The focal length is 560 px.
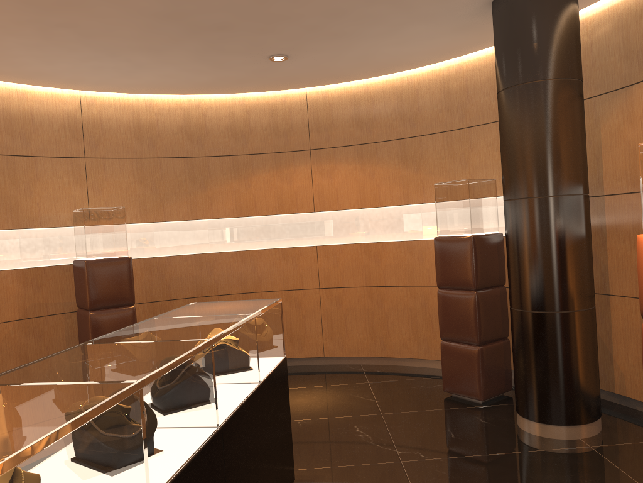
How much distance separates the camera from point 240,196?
22.0 ft

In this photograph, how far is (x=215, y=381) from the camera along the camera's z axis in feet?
7.59

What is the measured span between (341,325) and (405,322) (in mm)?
780

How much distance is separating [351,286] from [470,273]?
1963 millimetres

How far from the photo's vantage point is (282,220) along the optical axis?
673cm

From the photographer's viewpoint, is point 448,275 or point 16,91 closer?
point 448,275

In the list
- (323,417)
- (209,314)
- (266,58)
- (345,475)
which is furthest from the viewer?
(266,58)

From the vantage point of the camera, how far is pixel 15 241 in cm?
564

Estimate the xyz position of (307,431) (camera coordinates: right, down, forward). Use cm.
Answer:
(-11, 156, 456)

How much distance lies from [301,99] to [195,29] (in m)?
2.32

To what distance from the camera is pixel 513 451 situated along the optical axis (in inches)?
154

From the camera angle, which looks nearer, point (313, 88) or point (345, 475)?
point (345, 475)

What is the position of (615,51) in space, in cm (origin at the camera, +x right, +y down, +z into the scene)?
(235, -151, 444)

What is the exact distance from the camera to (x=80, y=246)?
18.0ft

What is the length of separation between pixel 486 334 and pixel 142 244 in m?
3.90

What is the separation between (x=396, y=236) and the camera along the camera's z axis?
637 centimetres

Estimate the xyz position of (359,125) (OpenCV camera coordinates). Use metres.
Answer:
(0.44, -1.35, 6.49)

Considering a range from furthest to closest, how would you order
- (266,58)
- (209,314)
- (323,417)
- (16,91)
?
(16,91) → (266,58) → (323,417) → (209,314)

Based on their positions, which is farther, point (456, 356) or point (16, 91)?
point (16, 91)

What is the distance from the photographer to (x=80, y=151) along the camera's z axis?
20.0 ft

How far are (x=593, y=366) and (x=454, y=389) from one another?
1.38m

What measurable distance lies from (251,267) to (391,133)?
2289 mm

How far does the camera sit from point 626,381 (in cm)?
457
